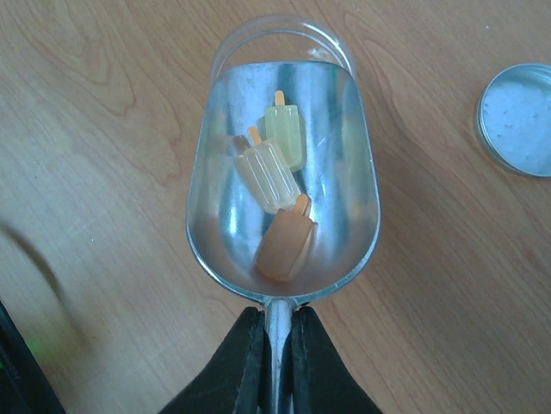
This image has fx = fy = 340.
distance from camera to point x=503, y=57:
0.261 m.
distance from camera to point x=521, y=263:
0.239 m.
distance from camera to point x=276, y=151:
0.117 m.
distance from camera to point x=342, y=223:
0.106 m.
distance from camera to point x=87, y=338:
0.219 m.
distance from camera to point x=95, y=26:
0.249 m.
